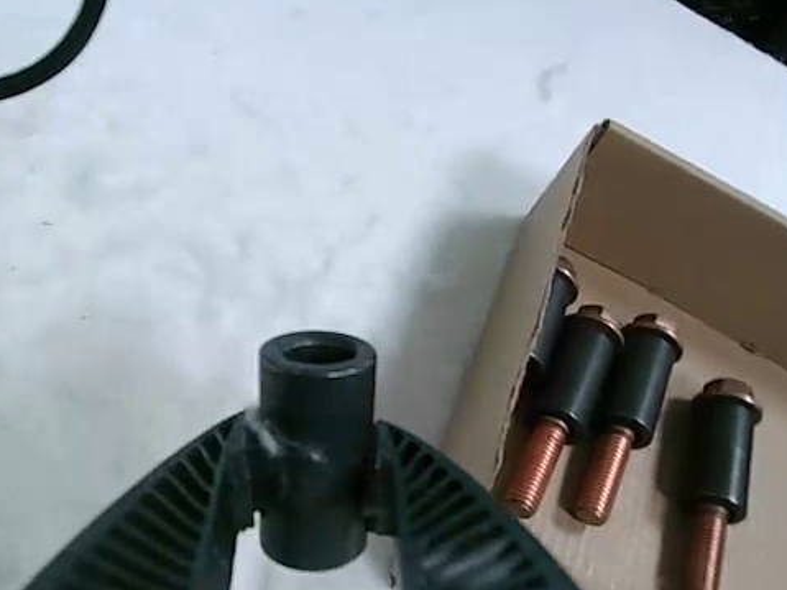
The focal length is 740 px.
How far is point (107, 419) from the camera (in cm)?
18.4
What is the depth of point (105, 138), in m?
0.23
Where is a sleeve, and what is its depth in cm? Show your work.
Pixel: (317, 428)
Edge pixels: (310, 331), (315, 570)
Size in the image = √((315 - 310)² + (570 - 331)²) = 239 px
Actual size ≈ 4.4 cm
Depth = focal length · actual size / size in the image = 740 · 4.4 / 239 = 13.6 cm
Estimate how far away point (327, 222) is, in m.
0.24
